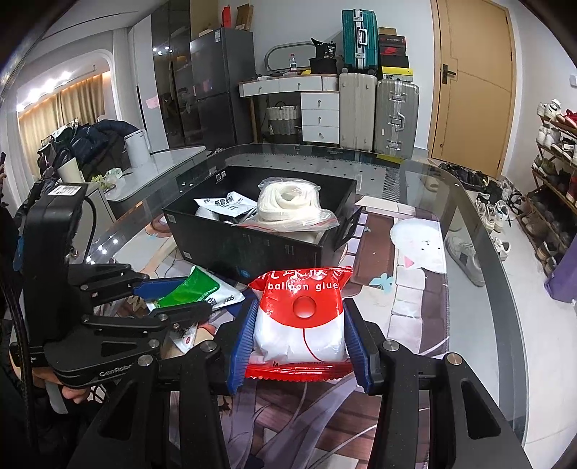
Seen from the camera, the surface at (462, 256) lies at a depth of 24 cm.
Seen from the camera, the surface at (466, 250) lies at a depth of 25 cm.
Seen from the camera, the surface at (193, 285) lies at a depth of 18 cm.
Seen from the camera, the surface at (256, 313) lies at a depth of 11 cm.
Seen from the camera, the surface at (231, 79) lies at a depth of 164 cm.
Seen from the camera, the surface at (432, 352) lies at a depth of 15 cm.
